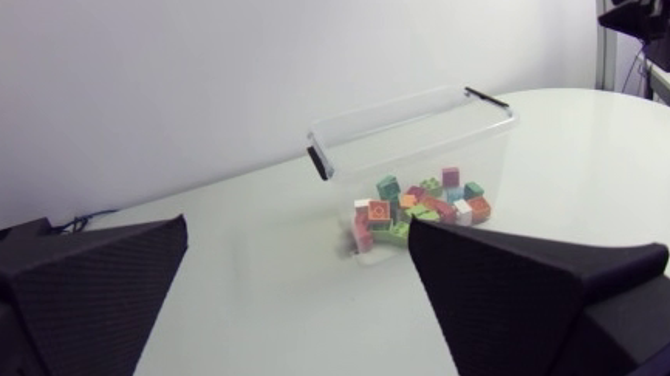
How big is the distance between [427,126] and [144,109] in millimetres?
595

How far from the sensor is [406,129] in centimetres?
58.3

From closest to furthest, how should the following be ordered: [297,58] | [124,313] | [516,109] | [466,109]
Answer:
[124,313]
[466,109]
[297,58]
[516,109]

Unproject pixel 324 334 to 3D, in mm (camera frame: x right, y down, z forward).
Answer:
(-10, 186, 416)

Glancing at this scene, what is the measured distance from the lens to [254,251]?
1.887 feet

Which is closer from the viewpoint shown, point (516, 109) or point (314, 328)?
point (314, 328)

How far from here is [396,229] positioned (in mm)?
484

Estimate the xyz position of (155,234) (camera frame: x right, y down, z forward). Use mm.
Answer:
(-44, 13, 79)

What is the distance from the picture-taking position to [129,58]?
0.616 m

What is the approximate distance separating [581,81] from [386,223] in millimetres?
1224

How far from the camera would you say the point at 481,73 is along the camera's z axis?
93.6 centimetres

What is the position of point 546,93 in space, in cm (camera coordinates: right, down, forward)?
(65.9, -25.9, 90.9)

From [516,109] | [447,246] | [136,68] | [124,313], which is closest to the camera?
[124,313]

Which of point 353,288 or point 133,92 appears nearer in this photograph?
point 353,288

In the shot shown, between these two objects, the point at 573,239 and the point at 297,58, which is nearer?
the point at 573,239

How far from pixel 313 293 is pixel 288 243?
125mm

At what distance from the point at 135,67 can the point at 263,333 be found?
0.594 m

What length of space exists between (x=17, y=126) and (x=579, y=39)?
1.829m

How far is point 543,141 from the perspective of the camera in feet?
2.267

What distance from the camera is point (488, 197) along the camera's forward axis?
0.508 metres

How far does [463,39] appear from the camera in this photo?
2.835 ft

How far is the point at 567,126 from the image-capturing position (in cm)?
72.2

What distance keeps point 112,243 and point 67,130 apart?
0.818 metres
